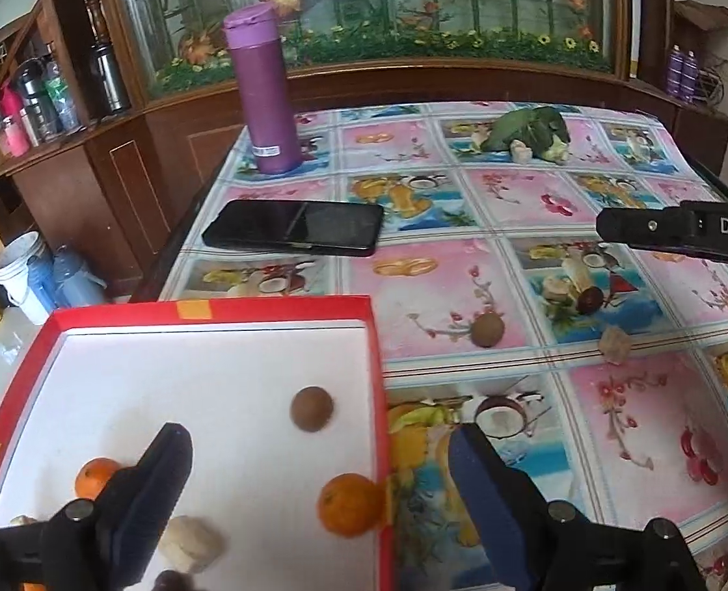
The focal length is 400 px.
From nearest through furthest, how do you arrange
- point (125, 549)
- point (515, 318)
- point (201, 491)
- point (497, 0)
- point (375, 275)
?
point (125, 549) < point (201, 491) < point (515, 318) < point (375, 275) < point (497, 0)

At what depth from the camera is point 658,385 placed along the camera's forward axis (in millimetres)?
228

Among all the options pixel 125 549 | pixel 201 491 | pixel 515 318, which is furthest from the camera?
pixel 515 318

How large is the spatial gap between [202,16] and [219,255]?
121.5cm

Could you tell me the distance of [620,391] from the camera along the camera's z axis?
0.23m

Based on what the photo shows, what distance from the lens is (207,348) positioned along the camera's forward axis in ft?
0.87

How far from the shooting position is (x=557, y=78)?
1.15 metres

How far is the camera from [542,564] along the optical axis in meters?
0.06

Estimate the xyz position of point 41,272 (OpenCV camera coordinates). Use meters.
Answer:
(-1.281, -0.116, 1.223)

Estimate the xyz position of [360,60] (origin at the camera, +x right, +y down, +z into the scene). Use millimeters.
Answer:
(9, -793, 1186)

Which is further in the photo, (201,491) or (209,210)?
(209,210)

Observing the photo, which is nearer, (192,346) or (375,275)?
(192,346)

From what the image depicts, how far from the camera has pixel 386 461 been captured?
0.597ft

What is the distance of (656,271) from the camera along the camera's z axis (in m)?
0.32

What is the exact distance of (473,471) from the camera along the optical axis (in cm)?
9.4

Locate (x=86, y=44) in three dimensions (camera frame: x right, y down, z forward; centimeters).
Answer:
(-100.5, -99.2, 102.1)

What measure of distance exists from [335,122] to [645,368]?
0.54 meters

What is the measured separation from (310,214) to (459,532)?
307 millimetres

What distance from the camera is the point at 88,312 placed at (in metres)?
0.26

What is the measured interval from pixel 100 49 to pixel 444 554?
1.70m

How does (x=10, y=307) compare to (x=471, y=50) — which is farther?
(x=10, y=307)

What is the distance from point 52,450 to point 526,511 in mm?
280

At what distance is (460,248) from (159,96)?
1353 mm
